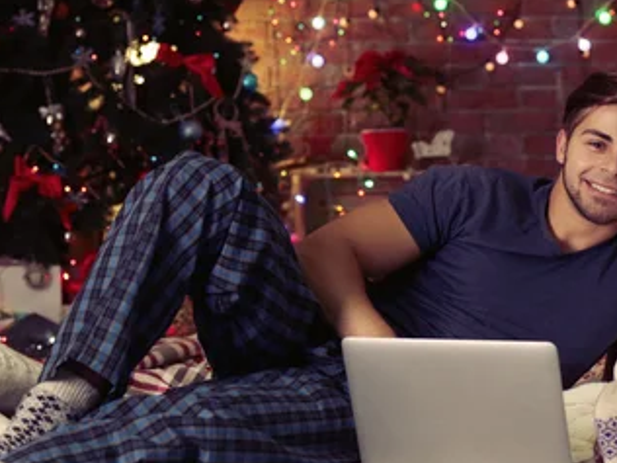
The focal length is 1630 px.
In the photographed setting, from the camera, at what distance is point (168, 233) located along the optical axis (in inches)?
93.5

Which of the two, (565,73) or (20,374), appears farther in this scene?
(565,73)

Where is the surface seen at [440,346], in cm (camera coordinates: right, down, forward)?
(18, 15, 217)

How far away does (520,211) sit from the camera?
269 centimetres

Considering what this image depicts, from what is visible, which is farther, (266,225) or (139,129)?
(139,129)

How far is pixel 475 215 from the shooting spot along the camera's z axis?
2.69 meters

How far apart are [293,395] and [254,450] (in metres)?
0.13

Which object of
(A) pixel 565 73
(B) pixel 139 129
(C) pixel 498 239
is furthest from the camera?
(A) pixel 565 73

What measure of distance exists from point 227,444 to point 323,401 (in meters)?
0.20

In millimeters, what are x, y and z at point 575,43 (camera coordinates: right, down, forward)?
(919, -647, 5575)

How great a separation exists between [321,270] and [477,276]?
0.26 m

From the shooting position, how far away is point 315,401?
2.44m

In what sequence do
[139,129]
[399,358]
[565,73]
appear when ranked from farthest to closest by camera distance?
[565,73], [139,129], [399,358]

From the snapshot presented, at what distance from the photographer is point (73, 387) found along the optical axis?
2.30 m

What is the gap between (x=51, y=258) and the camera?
4.77m

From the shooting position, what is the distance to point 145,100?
4.74 metres

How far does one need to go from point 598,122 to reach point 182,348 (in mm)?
1123

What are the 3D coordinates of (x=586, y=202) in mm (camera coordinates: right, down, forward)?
(444, -47, 2579)

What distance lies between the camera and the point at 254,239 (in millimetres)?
2432

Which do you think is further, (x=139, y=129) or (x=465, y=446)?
(x=139, y=129)

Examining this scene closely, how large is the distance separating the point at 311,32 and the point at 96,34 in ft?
3.76

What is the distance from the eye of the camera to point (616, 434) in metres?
2.24

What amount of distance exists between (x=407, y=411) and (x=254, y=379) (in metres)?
0.32
